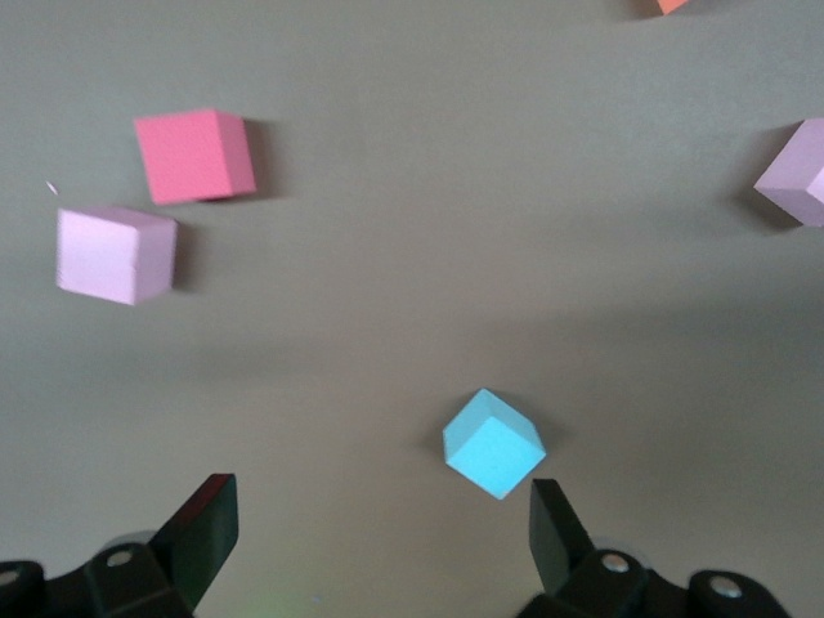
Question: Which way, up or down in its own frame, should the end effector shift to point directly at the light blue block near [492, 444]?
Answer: Down

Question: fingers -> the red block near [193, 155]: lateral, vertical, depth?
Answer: Left 0.152 m, up 0.160 m, forward 0.211 m

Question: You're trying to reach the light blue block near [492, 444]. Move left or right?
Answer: Right

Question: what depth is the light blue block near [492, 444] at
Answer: 0.421 m

